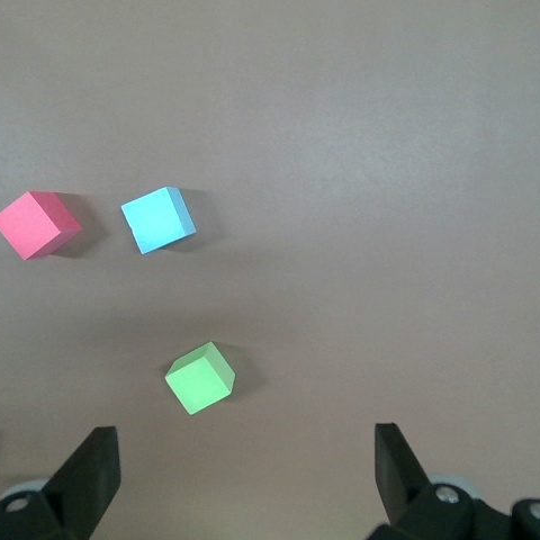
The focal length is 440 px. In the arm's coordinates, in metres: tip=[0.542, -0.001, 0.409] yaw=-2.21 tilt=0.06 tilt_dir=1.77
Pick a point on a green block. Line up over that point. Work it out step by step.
Green block: at (200, 377)
Spot straight below the gripper: (279, 266)
Gap right in the picture: about -0.094 m
Gap up in the picture: about -0.126 m
Picture right, in the arm's axes = (cos(yaw), sin(yaw)) = (cos(-2.21), sin(-2.21)) = (-0.597, -0.803)
Picture up, in the arm's axes = (-sin(yaw), cos(yaw)) = (0.803, -0.597)
Move = gap right * picture right + gap up * picture up = -0.094 * (-0.597, -0.803) + (-0.126) * (0.803, -0.597) = (-0.045, 0.151) m
New position = tip + move = (0.542, -0.001) + (-0.045, 0.151) = (0.497, 0.150) m
Length of the move = sqrt((-0.045)^2 + 0.151^2) = 0.158 m
Lined up to begin with (within 0.02 m)? 0.158 >= 0.02, so no
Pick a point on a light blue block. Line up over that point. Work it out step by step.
Light blue block: at (158, 218)
Spot straight below the gripper: (279, 266)
Gap right in the picture: about -0.136 m
Gap up in the picture: about 0.066 m
Picture right, in the arm's axes = (cos(yaw), sin(yaw)) = (cos(-2.21), sin(-2.21)) = (-0.597, -0.803)
Picture up, in the arm's axes = (-sin(yaw), cos(yaw)) = (0.803, -0.597)
Move = gap right * picture right + gap up * picture up = -0.136 * (-0.597, -0.803) + 0.066 * (0.803, -0.597) = (0.134, 0.070) m
New position = tip + move = (0.542, -0.001) + (0.134, 0.070) = (0.676, 0.069) m
Length of the move = sqrt(0.134^2 + 0.070^2) = 0.151 m
Lined up to begin with (within 0.02 m)? 0.151 >= 0.02, so no
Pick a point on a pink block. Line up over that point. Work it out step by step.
Pink block: at (35, 224)
Spot straight below the gripper: (279, 266)
Gap right in the picture: about -0.281 m
Gap up in the picture: about 0.061 m
Picture right, in the arm's axes = (cos(yaw), sin(yaw)) = (cos(-2.21), sin(-2.21)) = (-0.597, -0.803)
Picture up, in the arm's axes = (-sin(yaw), cos(yaw)) = (0.803, -0.597)
Move = gap right * picture right + gap up * picture up = -0.281 * (-0.597, -0.803) + 0.061 * (0.803, -0.597) = (0.217, 0.189) m
New position = tip + move = (0.542, -0.001) + (0.217, 0.189) = (0.759, 0.188) m
Length of the move = sqrt(0.217^2 + 0.189^2) = 0.288 m
Lined up to begin with (within 0.02 m)? 0.288 >= 0.02, so no
